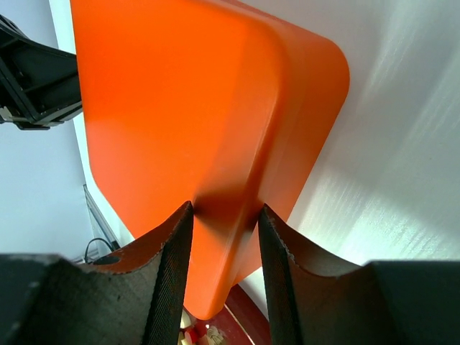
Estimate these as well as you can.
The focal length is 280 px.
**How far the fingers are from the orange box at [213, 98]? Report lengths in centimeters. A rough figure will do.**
roughly 6 cm

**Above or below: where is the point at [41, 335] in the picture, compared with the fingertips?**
below

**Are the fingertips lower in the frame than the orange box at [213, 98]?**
yes

